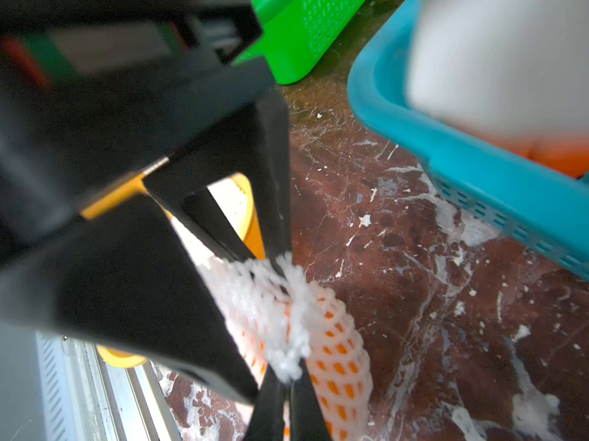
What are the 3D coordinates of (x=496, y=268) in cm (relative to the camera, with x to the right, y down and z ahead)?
(12.4, 2.8, 15.9)

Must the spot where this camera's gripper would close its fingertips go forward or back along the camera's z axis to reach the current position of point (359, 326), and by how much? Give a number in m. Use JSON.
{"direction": "forward", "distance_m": 0.080}

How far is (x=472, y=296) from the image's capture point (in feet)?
0.518

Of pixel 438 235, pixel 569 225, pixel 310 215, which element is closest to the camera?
pixel 569 225

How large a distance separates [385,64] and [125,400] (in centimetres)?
32.3

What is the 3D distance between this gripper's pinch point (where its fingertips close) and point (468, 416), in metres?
0.117

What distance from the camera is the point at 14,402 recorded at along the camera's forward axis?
282 mm

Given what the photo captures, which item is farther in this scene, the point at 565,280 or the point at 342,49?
the point at 342,49

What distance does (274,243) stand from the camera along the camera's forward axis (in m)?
0.096

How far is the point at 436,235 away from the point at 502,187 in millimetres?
108

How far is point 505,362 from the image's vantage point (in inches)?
5.55

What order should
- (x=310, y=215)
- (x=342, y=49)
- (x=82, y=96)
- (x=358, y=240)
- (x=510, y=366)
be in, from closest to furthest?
(x=82, y=96) < (x=510, y=366) < (x=358, y=240) < (x=310, y=215) < (x=342, y=49)

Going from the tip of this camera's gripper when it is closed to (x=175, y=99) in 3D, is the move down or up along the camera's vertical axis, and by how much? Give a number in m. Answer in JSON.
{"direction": "up", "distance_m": 0.073}

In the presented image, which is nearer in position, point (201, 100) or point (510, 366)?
point (201, 100)

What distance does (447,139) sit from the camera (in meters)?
0.091

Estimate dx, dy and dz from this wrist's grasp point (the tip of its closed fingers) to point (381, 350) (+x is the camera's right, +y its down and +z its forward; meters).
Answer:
(0.060, 0.028, 0.070)

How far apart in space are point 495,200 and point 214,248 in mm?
105

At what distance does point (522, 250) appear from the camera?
0.158m

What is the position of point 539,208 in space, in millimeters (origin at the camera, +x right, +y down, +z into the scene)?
(69, -3, 73)

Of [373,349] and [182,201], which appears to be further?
[373,349]

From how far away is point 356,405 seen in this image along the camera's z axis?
0.109m

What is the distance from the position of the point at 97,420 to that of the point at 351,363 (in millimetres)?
268

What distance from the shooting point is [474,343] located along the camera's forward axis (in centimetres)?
14.9

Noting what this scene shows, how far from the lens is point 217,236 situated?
11.0cm

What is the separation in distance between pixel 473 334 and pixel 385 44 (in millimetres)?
156

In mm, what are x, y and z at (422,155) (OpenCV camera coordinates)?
(47, -22, 94)

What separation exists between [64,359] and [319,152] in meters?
0.363
